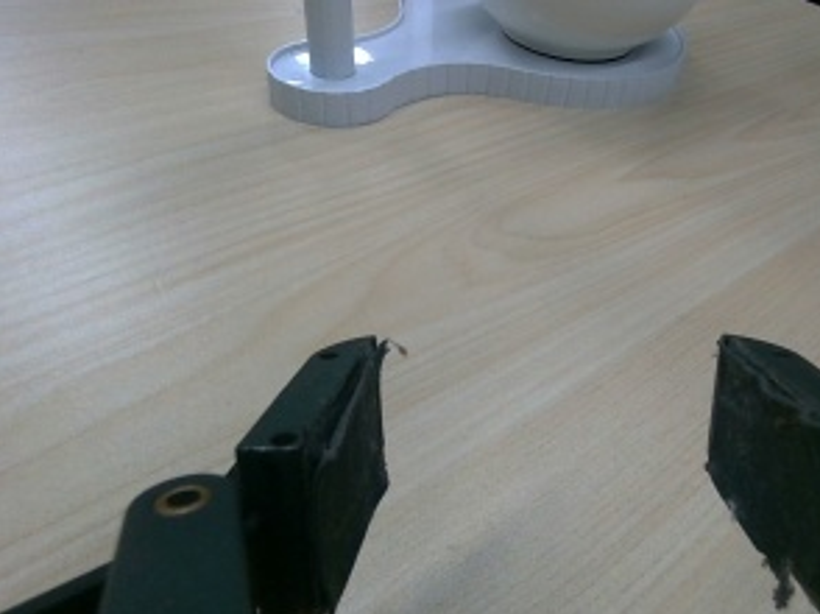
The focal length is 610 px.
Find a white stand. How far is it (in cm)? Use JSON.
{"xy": [344, 76], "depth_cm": 26.9}
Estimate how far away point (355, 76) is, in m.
0.27
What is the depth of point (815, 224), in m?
0.26
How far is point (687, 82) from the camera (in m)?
0.35
